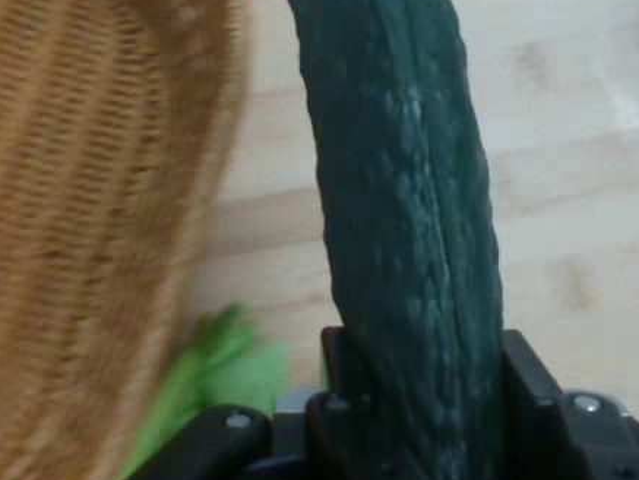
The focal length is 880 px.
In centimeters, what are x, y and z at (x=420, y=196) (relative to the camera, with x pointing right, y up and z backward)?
(1.7, 0.7, -14.6)

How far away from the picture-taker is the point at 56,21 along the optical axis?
15.58 inches

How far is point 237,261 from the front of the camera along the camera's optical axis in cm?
37.0

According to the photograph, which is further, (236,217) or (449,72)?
(236,217)

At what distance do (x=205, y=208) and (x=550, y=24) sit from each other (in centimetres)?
18.4

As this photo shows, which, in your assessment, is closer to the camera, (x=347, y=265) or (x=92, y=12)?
(x=347, y=265)

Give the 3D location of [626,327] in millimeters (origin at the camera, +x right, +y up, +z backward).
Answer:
(120, -34, -356)

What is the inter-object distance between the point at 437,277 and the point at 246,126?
250mm

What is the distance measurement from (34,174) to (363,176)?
265mm

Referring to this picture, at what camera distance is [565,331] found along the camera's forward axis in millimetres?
356

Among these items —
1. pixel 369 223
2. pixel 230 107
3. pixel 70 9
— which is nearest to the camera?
pixel 369 223

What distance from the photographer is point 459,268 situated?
14.9 centimetres

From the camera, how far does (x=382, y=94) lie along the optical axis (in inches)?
5.73

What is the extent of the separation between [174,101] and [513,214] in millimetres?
152

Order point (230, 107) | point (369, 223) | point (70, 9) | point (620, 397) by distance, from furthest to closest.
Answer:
point (70, 9)
point (620, 397)
point (230, 107)
point (369, 223)

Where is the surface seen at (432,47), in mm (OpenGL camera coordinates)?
(19, 33, -150)

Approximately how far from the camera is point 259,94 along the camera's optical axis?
38.8 centimetres

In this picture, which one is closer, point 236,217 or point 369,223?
point 369,223

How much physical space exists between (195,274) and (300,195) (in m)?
0.056

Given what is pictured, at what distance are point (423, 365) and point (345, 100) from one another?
0.046 m

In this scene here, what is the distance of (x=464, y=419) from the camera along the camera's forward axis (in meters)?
0.148

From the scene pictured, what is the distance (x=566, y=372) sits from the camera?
1.157 feet

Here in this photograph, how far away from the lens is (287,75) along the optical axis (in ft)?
1.278
